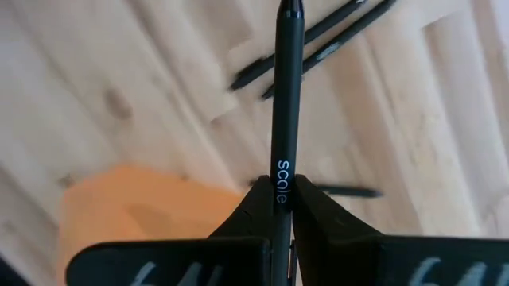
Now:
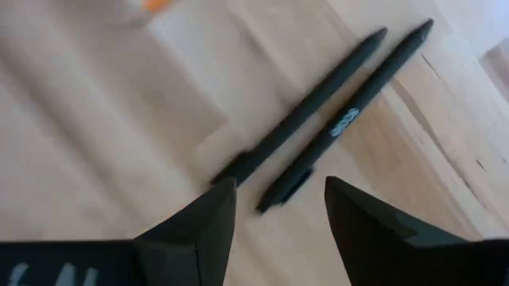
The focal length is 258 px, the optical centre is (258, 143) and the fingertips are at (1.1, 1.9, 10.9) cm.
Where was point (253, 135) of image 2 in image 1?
[270, 47]
